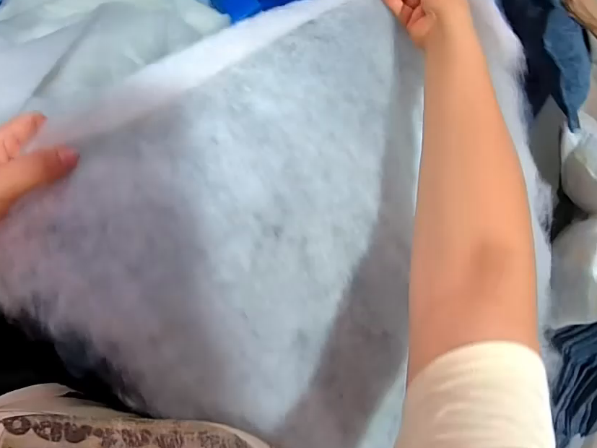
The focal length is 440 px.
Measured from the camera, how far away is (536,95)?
88.7 cm

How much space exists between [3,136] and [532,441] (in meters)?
0.377

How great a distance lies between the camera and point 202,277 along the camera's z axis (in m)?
0.294

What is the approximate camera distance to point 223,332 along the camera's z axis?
0.298 m

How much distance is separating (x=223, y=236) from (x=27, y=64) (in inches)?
20.01

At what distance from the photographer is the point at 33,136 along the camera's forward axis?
258mm

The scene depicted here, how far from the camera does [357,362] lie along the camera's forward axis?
383 mm

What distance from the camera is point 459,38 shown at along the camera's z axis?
37.3 cm

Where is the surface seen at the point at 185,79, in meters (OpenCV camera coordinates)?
(-0.078, -0.104, 0.296)

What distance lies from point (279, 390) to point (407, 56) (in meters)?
0.380

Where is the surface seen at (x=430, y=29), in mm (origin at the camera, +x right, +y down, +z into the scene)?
(132, -192, 394)

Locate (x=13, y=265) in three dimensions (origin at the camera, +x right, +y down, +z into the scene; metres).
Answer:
(-0.168, 0.023, 0.222)

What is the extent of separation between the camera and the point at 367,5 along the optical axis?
0.422 m

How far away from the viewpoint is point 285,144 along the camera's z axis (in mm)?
344

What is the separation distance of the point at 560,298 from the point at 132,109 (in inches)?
39.21

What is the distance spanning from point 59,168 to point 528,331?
33.2 centimetres

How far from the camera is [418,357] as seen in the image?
0.948ft
